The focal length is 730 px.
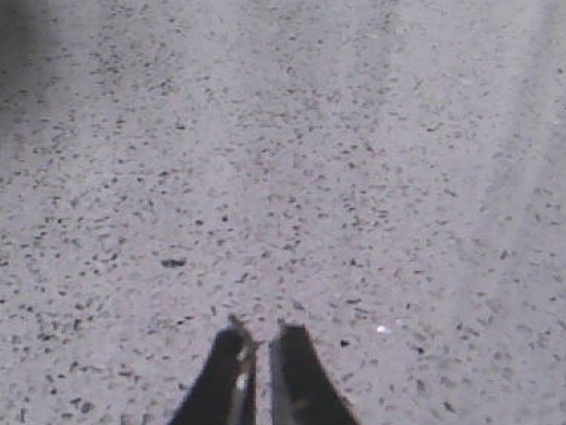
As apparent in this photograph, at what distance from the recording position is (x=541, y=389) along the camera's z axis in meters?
0.167

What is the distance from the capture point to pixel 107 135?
23.6cm

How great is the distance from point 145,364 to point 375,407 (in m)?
0.051

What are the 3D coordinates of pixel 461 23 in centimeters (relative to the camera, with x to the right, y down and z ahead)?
(7.8, -8.2, 32.0)

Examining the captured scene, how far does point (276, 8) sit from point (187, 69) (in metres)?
0.069

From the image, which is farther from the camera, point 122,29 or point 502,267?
point 122,29

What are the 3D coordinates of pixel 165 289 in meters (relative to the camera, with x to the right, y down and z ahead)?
(-0.029, 0.019, 0.184)

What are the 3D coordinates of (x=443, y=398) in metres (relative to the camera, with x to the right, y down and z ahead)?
(0.035, 0.040, 0.164)

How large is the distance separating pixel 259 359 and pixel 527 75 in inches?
8.65

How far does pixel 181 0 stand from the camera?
12.68 inches

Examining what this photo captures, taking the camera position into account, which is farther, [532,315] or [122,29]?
[122,29]

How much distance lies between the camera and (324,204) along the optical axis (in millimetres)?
215

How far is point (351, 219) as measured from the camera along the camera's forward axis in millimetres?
210

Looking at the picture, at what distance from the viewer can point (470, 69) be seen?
0.286m

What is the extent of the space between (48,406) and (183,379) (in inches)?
1.13

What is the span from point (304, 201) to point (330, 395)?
4.96 inches

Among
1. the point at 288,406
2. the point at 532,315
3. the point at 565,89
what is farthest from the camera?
the point at 565,89

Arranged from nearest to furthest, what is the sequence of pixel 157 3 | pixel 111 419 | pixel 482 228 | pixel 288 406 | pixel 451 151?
pixel 288 406, pixel 111 419, pixel 482 228, pixel 451 151, pixel 157 3

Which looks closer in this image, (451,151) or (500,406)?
(500,406)

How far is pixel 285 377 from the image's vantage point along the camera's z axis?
0.096 m

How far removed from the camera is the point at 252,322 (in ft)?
0.581

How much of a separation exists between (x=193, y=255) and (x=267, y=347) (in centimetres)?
9.2

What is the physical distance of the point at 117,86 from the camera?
0.261m
